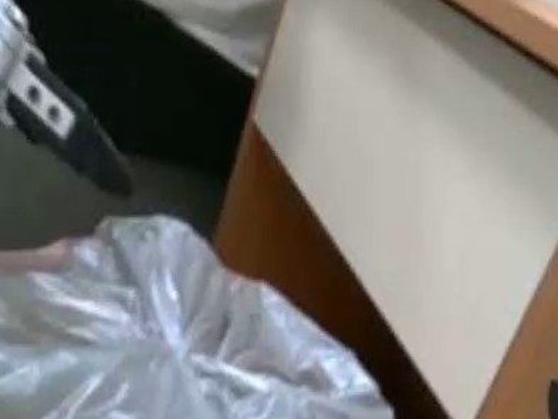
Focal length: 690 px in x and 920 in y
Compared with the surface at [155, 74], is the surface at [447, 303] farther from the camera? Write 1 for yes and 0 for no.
0

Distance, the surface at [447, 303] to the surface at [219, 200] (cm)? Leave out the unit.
46

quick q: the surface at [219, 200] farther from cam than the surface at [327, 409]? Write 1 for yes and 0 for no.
1

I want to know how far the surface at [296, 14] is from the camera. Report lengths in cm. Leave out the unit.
62

